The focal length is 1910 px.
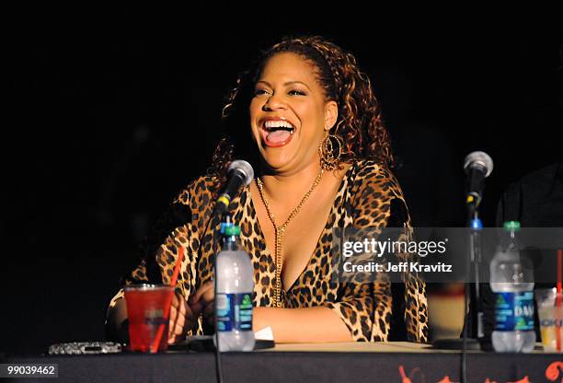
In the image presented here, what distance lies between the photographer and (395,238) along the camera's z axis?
220 inches

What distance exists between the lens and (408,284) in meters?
5.65

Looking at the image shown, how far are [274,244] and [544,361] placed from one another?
2.33 meters

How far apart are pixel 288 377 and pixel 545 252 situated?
80.1 inches

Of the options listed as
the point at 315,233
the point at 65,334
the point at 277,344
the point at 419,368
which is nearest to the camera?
the point at 419,368

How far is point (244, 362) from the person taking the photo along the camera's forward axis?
13.0 ft

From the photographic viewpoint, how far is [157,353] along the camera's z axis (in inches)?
159

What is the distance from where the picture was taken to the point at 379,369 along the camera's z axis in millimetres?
3918

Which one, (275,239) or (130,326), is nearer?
(130,326)

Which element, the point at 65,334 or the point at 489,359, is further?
the point at 65,334

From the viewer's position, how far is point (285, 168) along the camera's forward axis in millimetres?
6137

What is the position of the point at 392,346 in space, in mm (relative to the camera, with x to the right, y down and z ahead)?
(254, 355, 4371)

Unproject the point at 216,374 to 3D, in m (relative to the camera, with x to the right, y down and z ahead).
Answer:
(-0.13, 0.38, 3.97)

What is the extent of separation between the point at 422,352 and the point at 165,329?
2.03 ft

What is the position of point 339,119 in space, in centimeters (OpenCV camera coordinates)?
(20, -25, 650)

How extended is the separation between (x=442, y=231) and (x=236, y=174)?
81.8 inches

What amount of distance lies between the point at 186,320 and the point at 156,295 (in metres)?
0.55

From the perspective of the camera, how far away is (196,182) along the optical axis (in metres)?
6.26

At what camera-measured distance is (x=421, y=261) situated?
6.04 m

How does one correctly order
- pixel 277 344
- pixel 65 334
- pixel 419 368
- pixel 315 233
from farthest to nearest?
pixel 65 334 > pixel 315 233 > pixel 277 344 > pixel 419 368

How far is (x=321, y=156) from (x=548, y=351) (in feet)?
7.62

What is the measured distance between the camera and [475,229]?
161 inches

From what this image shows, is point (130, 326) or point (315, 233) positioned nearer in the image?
point (130, 326)
